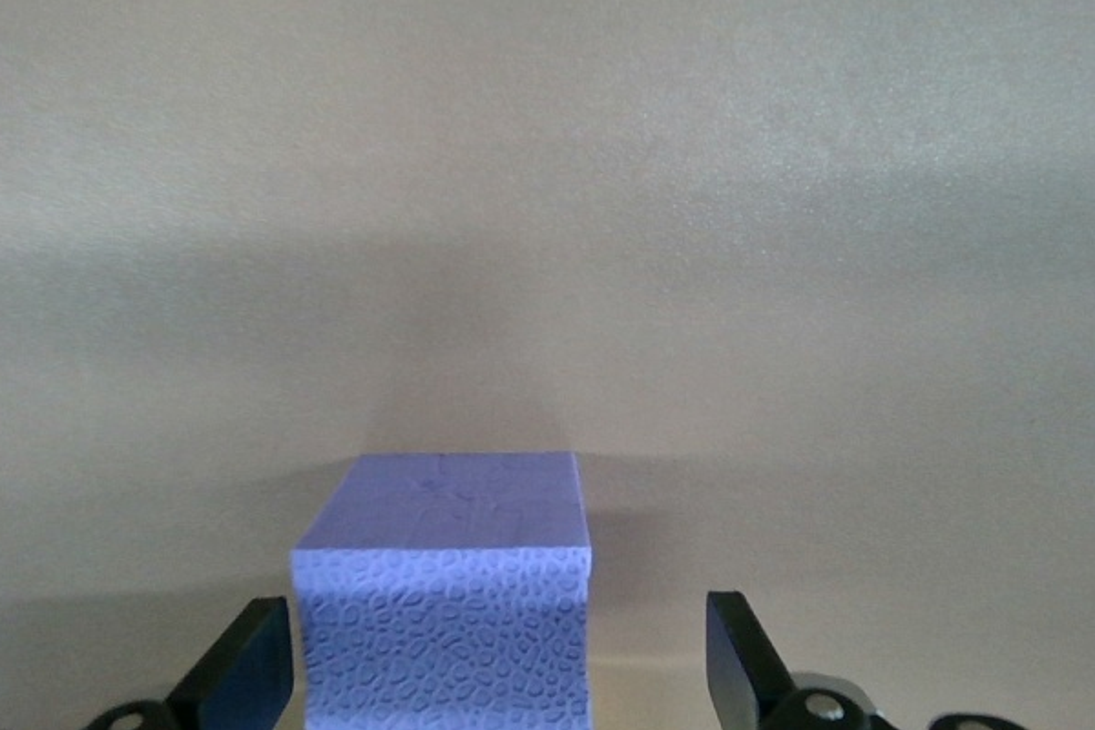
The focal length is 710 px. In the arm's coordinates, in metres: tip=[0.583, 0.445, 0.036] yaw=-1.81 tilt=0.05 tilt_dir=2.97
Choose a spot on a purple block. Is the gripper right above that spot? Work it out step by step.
Purple block: pixel (442, 566)
Spot straight below the gripper: (499, 606)
Error right in the image: about -0.010 m
Error up in the image: about 0.023 m
Image right, in the arm's axes = (cos(yaw), sin(yaw)) = (cos(-1.81), sin(-1.81)) = (-0.237, -0.972)
Image up, in the arm's axes = (-sin(yaw), cos(yaw)) = (0.972, -0.237)
Move = error right * image right + error up * image up = -0.010 * (-0.237, -0.972) + 0.023 * (0.972, -0.237) = (0.025, 0.004) m
Target = tip + move = (0.583, 0.445) + (0.025, 0.004) = (0.608, 0.449) m
Distance to move = sqrt(0.025^2 + 0.004^2) = 0.025 m
Lined up (within 0.02 m)? 0.025 >= 0.02, so no
